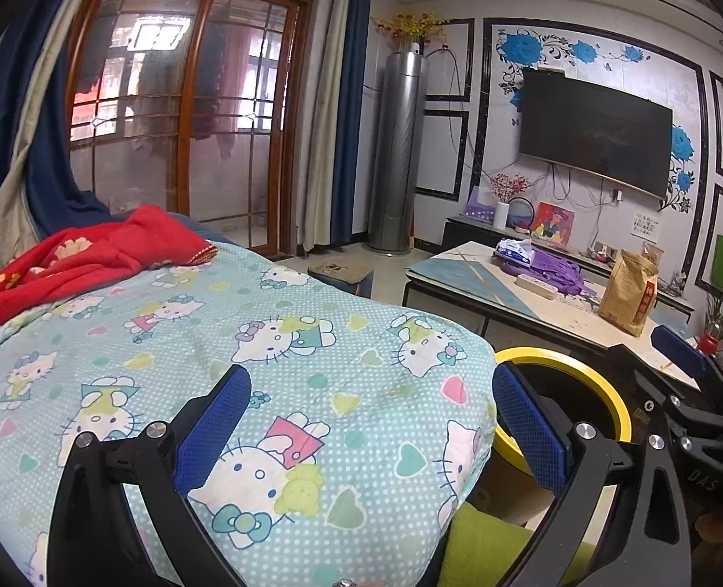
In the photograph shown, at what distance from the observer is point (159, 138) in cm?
127.7

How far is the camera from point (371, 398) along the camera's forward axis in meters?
0.264

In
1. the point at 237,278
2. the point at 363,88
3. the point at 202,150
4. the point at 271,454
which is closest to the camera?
the point at 271,454

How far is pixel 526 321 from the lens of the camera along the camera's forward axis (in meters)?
0.763

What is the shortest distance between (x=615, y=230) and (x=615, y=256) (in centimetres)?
19.6

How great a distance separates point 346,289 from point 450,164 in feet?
5.358

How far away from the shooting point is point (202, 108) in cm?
141.4

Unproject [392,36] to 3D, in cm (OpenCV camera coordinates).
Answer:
(27.5, -239.3, 198.7)

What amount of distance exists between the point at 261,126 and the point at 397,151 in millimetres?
1088

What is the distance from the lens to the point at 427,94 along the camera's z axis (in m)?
2.177

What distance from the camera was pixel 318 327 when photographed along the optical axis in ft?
1.227

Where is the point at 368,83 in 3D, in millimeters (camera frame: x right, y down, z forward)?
(50, -1782, 2067)

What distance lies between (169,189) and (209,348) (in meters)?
1.694

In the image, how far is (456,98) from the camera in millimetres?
2042

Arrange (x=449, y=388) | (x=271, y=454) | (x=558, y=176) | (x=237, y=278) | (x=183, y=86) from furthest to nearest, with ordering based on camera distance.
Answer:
(x=558, y=176) > (x=183, y=86) > (x=237, y=278) > (x=449, y=388) > (x=271, y=454)

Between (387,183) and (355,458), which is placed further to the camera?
(387,183)

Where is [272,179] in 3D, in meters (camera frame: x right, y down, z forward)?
(-0.674, -0.854, 2.047)

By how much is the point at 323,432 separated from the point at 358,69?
2413mm

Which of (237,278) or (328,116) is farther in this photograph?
(328,116)

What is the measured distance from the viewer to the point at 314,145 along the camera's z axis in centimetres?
193.5

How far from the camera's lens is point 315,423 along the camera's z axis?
0.226 meters

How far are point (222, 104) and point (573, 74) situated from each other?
252.5 cm

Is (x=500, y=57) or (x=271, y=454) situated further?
(x=500, y=57)
